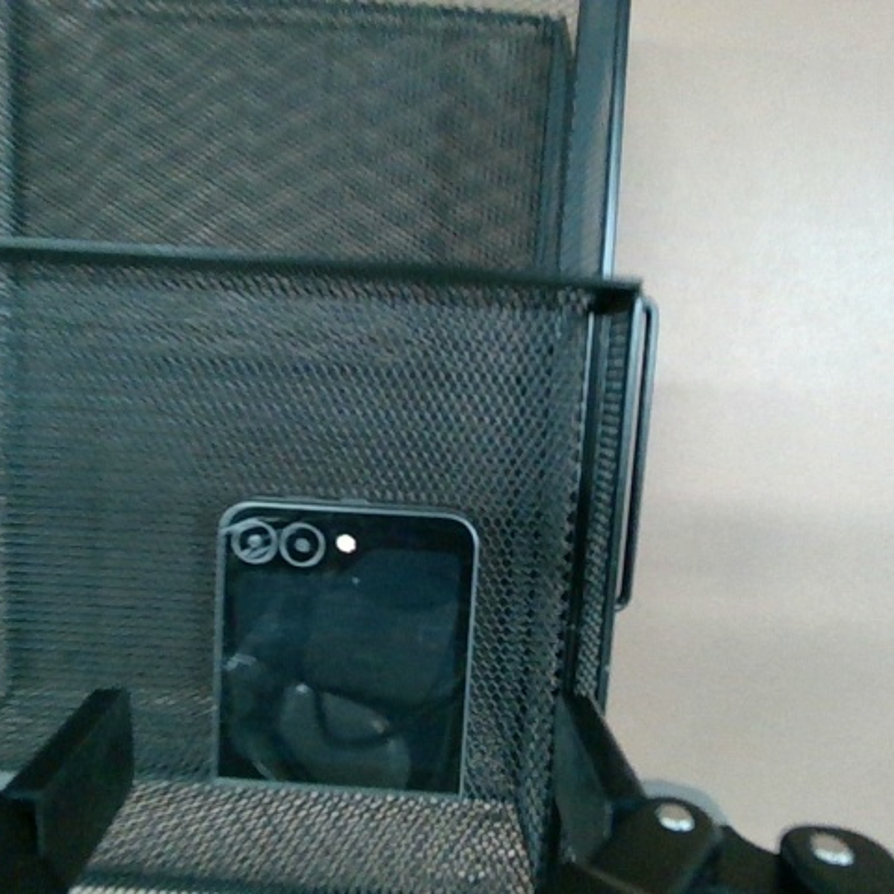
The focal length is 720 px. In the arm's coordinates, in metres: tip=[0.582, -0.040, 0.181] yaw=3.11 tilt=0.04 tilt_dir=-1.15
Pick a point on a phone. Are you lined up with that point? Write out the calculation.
Phone: at (345, 596)
Going straight down, the gripper lands at: (360, 649)
Error right in the picture: about -0.003 m
Error up in the picture: about 0.015 m
Picture right, in the arm's axes = (cos(yaw), sin(yaw)) = (cos(3.11), sin(3.11)) = (-1.000, 0.032)
Picture up, in the arm's axes = (-sin(yaw), cos(yaw)) = (-0.032, -1.000)
Move = error right * picture right + error up * picture up = -0.003 * (-1.000, 0.032) + 0.015 * (-0.032, -1.000) = (0.003, -0.015) m
Goal = tip + move = (0.582, -0.040) + (0.003, -0.015) = (0.585, -0.055) m
Length of the move = sqrt(0.003^2 + (-0.015)^2) = 0.015 m
Lined up (within 0.02 m)? 0.015 < 0.02, so yes
